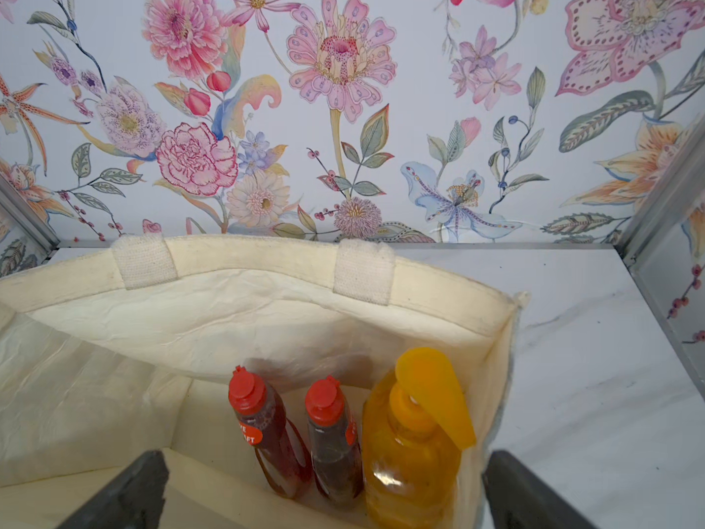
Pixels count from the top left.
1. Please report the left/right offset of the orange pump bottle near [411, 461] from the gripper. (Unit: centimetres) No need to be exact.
6 right
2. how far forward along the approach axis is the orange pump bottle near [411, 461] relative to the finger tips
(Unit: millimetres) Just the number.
94
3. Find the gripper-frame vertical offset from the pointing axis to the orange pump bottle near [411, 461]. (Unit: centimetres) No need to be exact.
12 down
